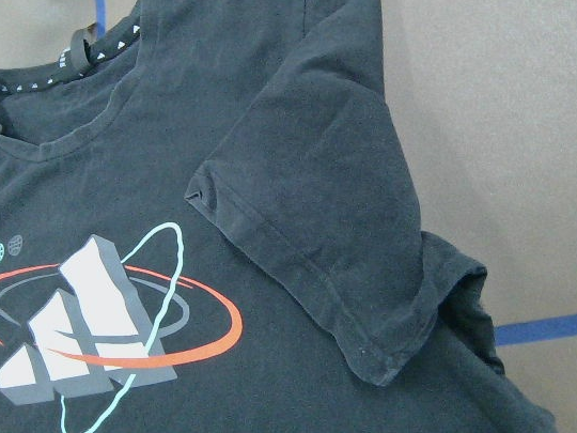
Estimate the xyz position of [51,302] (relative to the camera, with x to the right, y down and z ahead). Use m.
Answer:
(-0.179, 0.065, 0.374)

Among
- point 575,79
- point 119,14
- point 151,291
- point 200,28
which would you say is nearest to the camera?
point 575,79

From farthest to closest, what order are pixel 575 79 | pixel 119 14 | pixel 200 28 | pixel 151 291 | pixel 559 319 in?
pixel 119 14, pixel 200 28, pixel 151 291, pixel 575 79, pixel 559 319

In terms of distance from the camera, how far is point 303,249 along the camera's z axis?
0.29m

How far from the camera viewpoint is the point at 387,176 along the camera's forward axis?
269 mm

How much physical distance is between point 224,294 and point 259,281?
0.084 ft

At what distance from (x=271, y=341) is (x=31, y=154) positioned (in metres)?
0.27

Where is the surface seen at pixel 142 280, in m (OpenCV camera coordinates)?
(-0.102, 0.045, 0.346)

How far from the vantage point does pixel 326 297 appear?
27.6 cm

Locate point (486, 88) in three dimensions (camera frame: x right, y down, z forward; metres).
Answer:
(0.113, -0.073, 0.282)

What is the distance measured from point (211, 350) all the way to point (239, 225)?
81mm

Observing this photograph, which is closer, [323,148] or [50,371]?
[323,148]

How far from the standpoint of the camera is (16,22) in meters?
0.47

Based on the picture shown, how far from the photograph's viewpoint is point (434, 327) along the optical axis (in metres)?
0.25

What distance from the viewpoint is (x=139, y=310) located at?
1.120 feet

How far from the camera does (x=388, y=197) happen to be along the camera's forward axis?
266 millimetres

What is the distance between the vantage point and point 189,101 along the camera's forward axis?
1.194 feet

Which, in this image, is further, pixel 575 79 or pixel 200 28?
pixel 200 28

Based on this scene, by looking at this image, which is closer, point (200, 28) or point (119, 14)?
point (200, 28)

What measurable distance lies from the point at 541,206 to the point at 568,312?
0.05m

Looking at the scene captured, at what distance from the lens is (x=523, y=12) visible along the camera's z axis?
0.931ft

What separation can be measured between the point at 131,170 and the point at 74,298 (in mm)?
104

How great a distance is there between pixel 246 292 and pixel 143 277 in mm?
82
